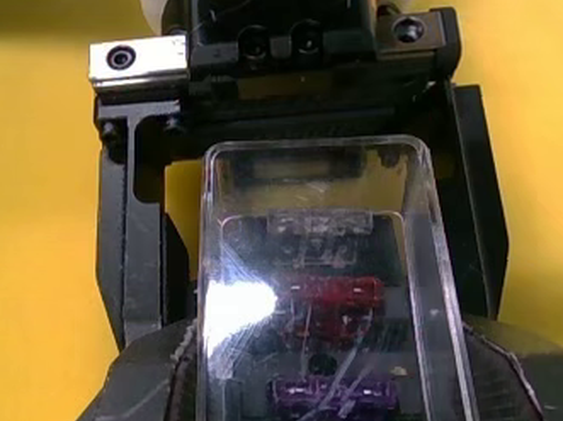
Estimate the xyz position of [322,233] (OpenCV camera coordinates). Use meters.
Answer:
(0.007, 0.004, 0.111)

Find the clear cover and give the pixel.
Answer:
[332,355]

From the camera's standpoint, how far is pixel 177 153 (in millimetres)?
146

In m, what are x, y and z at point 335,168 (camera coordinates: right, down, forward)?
(0.009, -0.007, 0.113)

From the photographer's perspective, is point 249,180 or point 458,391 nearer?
point 458,391

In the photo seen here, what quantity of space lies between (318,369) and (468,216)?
4.8 centimetres

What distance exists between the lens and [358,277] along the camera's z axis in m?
0.105

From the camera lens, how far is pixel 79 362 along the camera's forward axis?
0.441ft

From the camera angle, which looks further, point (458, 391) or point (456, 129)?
point (456, 129)

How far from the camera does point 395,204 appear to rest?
0.114 metres

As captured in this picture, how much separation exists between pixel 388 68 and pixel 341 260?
44mm

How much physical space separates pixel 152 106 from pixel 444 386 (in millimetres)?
81

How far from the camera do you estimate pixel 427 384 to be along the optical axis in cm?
9.2

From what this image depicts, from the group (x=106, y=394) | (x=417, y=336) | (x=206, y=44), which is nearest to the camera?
(x=106, y=394)

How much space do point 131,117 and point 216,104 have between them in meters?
0.017

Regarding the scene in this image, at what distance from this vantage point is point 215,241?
0.108m

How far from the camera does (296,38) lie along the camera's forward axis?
129 millimetres

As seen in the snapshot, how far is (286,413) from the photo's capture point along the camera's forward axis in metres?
0.090
